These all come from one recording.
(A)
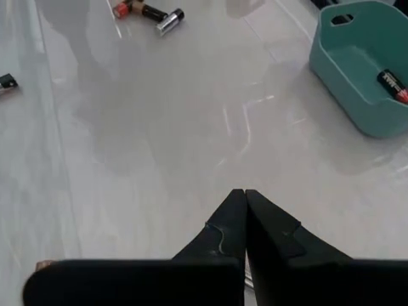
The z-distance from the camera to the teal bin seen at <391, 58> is 0.312m.
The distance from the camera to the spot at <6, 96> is 0.285m.
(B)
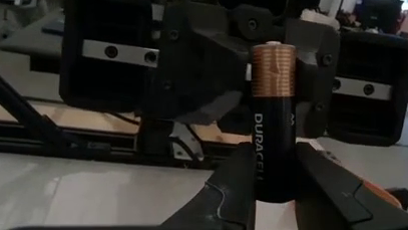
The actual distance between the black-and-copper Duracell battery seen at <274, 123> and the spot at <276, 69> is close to 0.016m.
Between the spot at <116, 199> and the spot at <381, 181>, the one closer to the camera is the spot at <116, 199>.
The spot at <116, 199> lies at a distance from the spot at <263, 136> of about 0.400m.
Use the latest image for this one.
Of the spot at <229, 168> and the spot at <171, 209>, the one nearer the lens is the spot at <229, 168>.
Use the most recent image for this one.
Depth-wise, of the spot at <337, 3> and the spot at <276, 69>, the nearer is the spot at <276, 69>.
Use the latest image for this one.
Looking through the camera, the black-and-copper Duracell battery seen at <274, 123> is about 0.093m away.
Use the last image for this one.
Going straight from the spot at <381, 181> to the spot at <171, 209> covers 2.375m.
